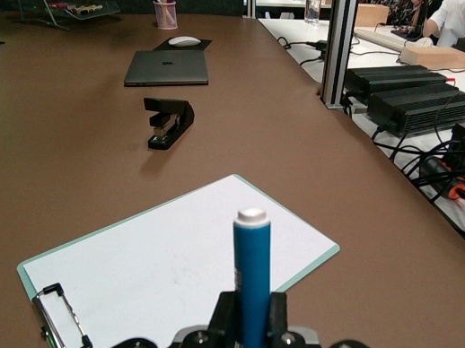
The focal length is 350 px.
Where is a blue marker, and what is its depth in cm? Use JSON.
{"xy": [253, 278], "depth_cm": 14.5}
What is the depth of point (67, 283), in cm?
36.7
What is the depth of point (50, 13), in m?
1.34
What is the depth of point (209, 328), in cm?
12.7
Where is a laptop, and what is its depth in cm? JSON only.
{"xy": [166, 67], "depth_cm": 97.7}
